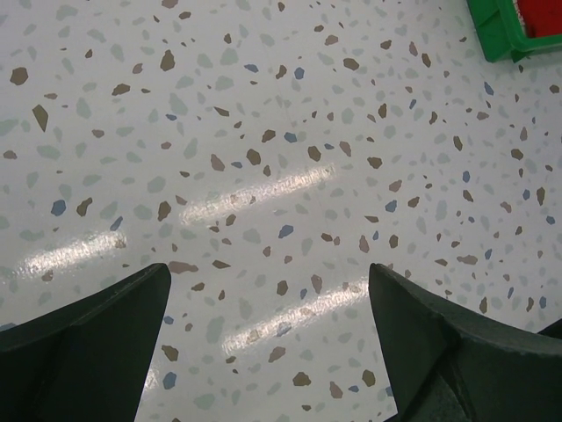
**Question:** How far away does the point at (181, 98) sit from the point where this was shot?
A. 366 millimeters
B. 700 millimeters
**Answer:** A

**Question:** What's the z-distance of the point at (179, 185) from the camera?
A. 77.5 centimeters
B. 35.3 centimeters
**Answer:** B

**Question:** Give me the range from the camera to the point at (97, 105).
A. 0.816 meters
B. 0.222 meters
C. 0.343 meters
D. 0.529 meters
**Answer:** C

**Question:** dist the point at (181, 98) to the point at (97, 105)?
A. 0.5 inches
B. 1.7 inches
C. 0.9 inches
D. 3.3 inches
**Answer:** D

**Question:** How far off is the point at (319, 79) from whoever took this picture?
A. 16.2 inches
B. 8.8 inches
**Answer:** A

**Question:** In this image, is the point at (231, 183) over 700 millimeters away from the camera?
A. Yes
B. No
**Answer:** B

